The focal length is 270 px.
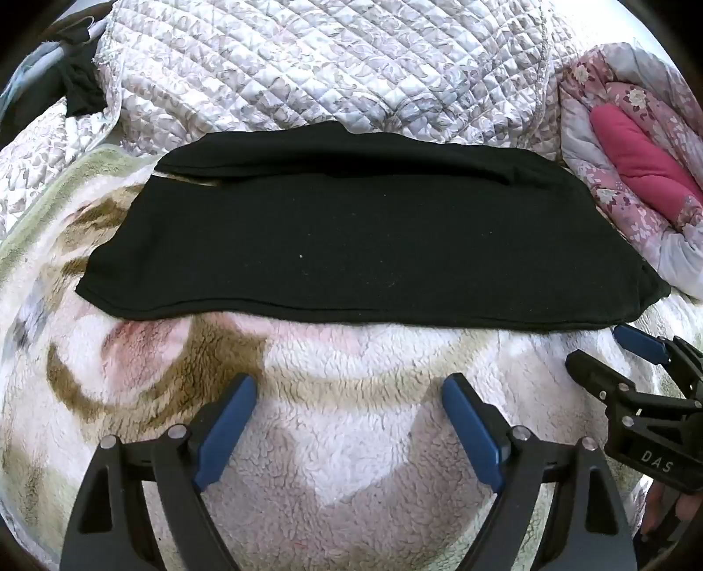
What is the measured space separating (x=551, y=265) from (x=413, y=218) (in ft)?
0.389

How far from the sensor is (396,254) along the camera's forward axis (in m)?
0.165

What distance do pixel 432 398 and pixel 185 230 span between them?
20.7 cm

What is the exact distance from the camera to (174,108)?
0.897ft

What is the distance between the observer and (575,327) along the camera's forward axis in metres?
0.133

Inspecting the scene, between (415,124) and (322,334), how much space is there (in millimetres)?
395

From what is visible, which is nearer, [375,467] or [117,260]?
[375,467]

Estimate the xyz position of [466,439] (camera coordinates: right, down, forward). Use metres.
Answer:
(0.042, 0.048, 0.079)

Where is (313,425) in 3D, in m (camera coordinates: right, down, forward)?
(-0.014, 0.050, 0.101)

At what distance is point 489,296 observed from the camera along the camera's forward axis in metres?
0.144

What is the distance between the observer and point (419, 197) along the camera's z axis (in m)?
0.212

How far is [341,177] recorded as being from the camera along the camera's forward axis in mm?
240

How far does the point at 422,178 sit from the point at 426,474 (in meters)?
0.245

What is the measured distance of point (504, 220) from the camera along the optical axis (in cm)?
19.8

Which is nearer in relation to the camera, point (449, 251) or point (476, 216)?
point (449, 251)

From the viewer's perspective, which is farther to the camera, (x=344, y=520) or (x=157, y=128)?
(x=157, y=128)

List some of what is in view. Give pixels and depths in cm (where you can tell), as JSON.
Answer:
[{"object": "fleece blanket", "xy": [352, 439], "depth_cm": 9.8}, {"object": "quilted white bedspread", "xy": [330, 66]}, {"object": "pink floral quilt", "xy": [633, 167]}]

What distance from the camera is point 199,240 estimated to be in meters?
0.172
